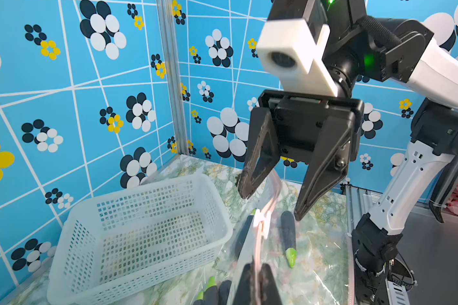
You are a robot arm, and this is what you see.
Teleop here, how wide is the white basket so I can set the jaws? roughly 256 mm
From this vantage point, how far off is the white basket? roughly 620 mm
